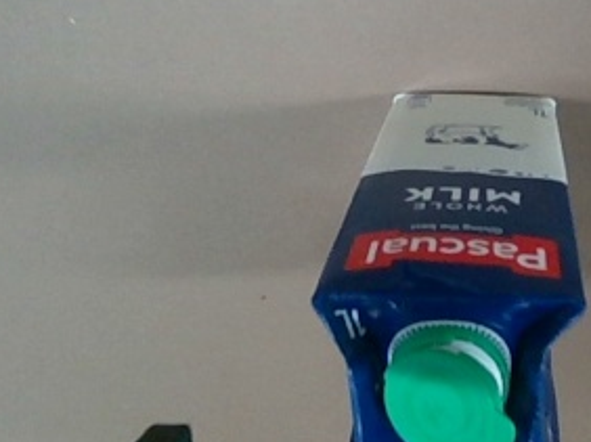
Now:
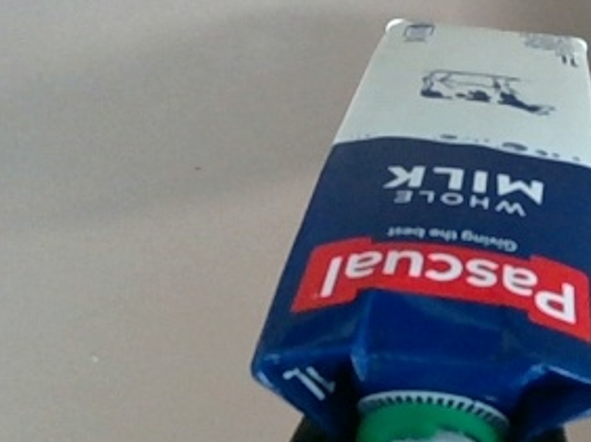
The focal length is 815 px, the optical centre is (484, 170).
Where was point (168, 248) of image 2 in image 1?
[218, 378]
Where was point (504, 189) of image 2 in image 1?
moved
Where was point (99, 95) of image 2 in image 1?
[167, 215]
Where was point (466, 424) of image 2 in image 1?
moved
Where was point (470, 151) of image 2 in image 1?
moved
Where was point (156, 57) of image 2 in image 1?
[234, 182]
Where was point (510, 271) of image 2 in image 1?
moved
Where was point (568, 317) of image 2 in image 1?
moved
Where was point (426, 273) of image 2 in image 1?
moved
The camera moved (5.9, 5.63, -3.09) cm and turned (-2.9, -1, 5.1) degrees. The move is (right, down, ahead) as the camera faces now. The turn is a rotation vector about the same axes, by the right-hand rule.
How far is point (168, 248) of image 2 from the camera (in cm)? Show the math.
In image 1: (218, 378)
Lens distortion: small
Corrected for the turn = (218, 378) rotated by (2.9, 1, -5.1) degrees = (254, 355)
Parallax in y = 355 - 248 = 107 px
Pixels from centre = 355 - 170 = 185 px
Depth = (focal length * move down - pixels from centre * move ahead) / parallax = (815 * 5.63 - 185 * (-3.09)) / 107 = (4588.45 - (-571.65)) / 107 = 5160.1 / 107 = 48.2 cm
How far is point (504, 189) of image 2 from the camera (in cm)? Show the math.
In image 1: it moved, so can't triangulate
Estimated depth ≈ 17.9 cm
